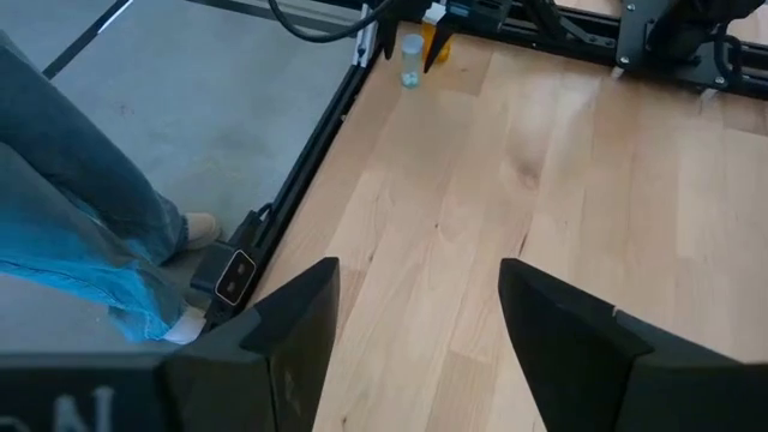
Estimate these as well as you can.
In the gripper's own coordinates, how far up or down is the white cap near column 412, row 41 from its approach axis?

8.4 centimeters up

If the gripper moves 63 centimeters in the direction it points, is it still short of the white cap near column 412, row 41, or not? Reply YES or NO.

NO

